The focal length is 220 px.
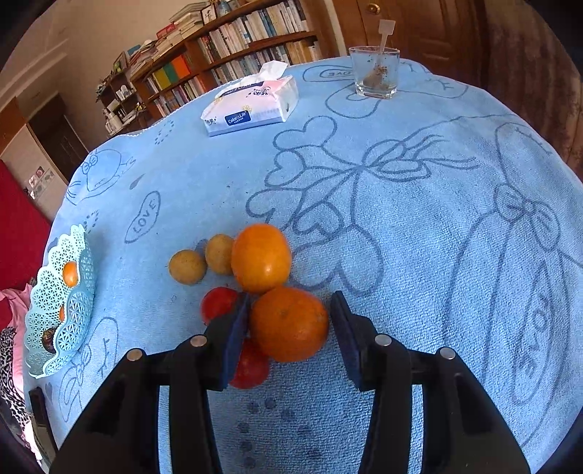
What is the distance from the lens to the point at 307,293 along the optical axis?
0.363ft

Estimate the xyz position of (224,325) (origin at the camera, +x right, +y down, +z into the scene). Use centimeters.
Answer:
(-2.8, 3.6, 8.7)

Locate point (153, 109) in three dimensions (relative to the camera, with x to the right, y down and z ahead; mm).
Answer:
(-1232, -1180, 1500)

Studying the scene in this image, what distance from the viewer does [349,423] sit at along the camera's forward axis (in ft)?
0.27

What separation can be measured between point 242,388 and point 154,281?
0.427 ft

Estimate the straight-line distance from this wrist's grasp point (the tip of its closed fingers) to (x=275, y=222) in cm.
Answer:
6.5

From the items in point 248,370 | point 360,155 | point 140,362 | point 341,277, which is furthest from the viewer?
point 360,155

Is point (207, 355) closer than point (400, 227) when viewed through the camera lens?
Yes

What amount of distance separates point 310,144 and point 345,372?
20.4cm

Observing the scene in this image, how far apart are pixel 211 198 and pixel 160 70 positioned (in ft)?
6.20

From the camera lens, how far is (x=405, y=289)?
11.5cm

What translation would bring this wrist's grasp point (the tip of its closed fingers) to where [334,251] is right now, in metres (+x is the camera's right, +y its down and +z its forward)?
(0.028, -0.029, 0.014)

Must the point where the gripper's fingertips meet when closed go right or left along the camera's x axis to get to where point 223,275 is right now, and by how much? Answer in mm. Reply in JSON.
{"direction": "left", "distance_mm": 49}

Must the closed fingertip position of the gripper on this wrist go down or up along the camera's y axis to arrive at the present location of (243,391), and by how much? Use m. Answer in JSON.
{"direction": "down", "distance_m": 0.051}

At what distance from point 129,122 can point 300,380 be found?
7.320ft

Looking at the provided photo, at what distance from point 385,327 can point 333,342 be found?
29 millimetres

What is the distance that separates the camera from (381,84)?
0.24m

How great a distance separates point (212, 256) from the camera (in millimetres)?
144

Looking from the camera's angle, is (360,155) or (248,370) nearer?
(248,370)

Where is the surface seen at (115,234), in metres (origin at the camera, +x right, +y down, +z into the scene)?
(-0.237, -0.008, 0.238)

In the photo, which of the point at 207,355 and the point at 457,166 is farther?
the point at 457,166

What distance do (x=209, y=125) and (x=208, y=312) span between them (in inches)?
10.89

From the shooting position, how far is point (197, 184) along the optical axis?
23.4cm

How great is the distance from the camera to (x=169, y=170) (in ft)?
0.92

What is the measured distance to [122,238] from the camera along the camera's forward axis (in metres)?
0.23

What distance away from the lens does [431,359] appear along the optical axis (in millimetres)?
63

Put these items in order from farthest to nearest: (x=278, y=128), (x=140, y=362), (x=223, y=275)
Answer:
(x=278, y=128) → (x=223, y=275) → (x=140, y=362)
